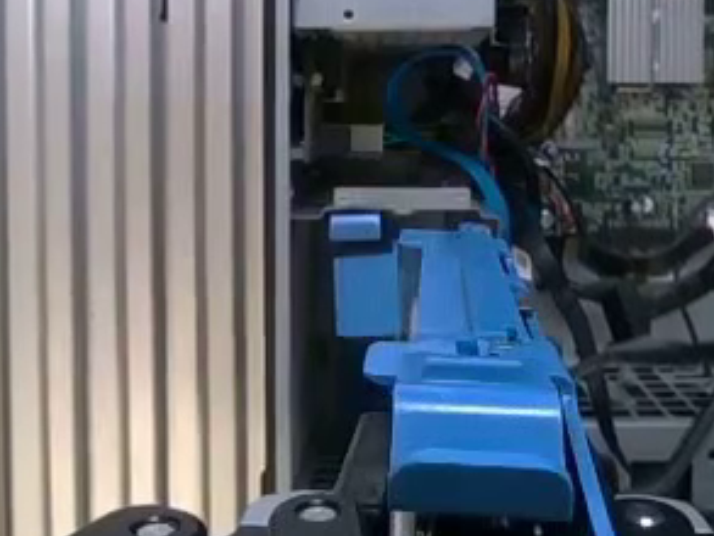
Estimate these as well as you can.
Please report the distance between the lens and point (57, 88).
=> That's 46.6 cm.
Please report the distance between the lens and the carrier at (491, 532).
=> That's 11.3 cm.
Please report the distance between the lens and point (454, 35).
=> That's 31.4 cm.
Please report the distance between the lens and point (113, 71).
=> That's 46.4 cm.
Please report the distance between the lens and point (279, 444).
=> That's 31.0 cm.
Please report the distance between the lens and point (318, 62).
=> That's 32.7 cm.
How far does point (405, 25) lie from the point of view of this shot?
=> 29.2 cm or so.
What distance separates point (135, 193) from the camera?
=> That's 47.3 cm.
